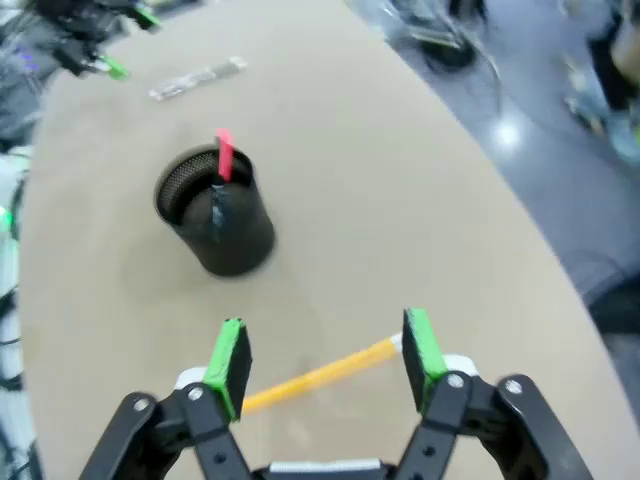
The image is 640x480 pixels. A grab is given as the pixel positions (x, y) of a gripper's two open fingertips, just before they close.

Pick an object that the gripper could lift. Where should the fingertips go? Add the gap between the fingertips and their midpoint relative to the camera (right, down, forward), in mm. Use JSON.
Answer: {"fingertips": [[166, 232], [269, 201]], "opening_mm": 90, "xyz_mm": [-84, -25, 285]}

